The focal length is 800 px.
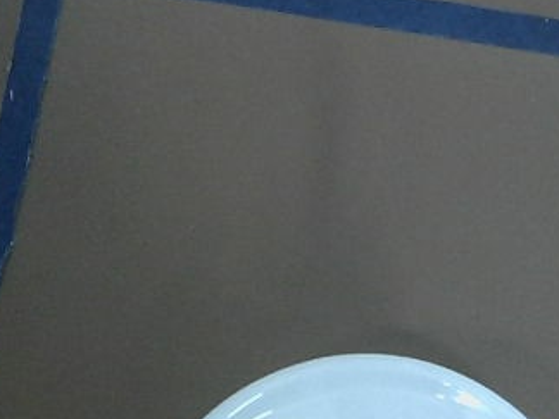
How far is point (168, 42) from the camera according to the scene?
0.210 m

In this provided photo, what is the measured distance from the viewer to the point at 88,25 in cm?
21.2

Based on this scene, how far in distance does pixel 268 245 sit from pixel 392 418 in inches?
2.08

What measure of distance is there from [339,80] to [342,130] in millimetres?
13

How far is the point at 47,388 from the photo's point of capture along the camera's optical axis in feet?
0.672

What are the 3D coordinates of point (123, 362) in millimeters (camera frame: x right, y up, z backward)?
(-39, -38, -205)

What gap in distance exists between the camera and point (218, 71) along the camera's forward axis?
0.209 metres

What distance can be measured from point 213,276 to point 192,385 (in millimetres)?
28

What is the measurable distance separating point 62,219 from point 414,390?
0.323 ft

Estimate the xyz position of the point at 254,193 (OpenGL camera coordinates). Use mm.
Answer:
(-6, 4, -207)

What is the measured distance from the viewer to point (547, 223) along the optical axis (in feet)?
0.671

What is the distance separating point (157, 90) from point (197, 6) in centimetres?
2.5

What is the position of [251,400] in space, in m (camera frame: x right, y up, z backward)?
(-0.007, -0.047, -0.200)

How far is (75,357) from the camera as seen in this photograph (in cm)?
20.5

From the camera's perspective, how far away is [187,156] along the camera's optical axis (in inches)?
8.20

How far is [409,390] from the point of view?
0.198 meters

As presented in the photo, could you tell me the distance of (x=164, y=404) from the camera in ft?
0.670

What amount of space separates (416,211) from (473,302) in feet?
0.091
